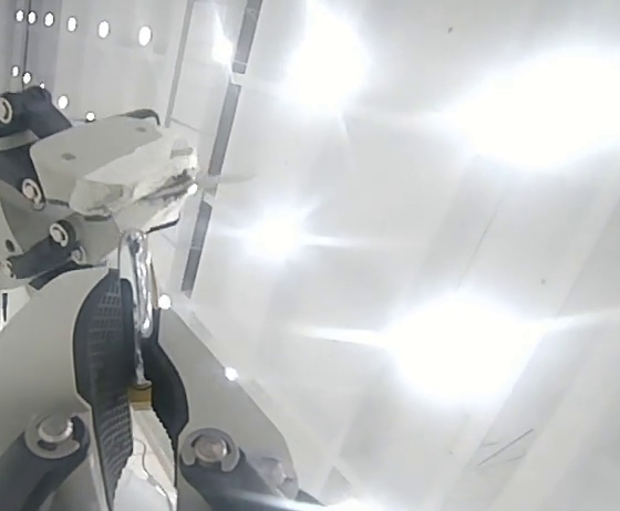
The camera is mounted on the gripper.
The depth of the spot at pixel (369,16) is 380 cm.
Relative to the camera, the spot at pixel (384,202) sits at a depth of 368 cm.
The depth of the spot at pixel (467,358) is 329 cm.
